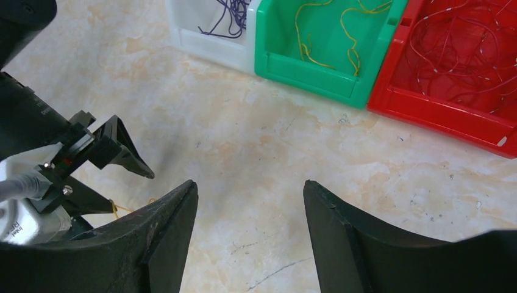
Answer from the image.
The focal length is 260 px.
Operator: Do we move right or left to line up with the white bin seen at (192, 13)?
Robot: left
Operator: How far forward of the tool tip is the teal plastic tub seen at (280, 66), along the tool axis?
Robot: 6 inches
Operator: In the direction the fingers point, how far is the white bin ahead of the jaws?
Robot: 10 inches
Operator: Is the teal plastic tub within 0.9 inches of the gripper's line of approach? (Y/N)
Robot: N
